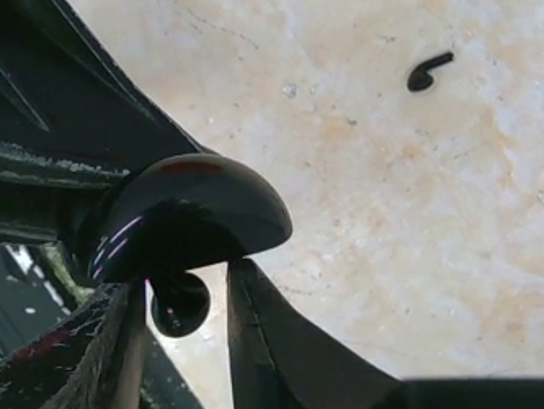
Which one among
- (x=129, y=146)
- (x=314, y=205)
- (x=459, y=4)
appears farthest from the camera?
(x=314, y=205)

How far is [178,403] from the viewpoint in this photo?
454mm

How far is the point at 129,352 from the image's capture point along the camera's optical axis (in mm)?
113

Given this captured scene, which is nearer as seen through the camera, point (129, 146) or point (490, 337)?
point (129, 146)

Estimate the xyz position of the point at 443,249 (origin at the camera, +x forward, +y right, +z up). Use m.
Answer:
(0.422, 0.108, -0.028)

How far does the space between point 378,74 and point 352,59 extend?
0.018 meters

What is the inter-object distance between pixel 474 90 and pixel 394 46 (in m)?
0.055

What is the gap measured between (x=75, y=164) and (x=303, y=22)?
0.905 ft

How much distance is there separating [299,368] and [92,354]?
2.8cm

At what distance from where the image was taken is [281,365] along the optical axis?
84 mm

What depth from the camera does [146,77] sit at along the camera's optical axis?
394 millimetres

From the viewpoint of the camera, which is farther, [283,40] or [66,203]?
[283,40]

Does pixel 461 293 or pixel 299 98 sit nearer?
pixel 299 98

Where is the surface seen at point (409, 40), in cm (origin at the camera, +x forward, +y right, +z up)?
(38.8, 8.1, 9.8)

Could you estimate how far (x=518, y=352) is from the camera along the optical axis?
0.440 metres

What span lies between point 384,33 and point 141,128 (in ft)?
0.895

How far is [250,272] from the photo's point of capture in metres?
0.129

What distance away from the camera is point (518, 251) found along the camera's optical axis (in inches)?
16.62

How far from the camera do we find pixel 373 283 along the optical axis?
1.406 feet

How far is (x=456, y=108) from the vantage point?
399 mm

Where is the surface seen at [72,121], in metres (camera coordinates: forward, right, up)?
(0.142, -0.046, 0.019)

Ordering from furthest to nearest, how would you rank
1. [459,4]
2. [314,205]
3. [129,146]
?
[314,205] → [459,4] → [129,146]

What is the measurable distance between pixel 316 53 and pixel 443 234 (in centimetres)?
14.0
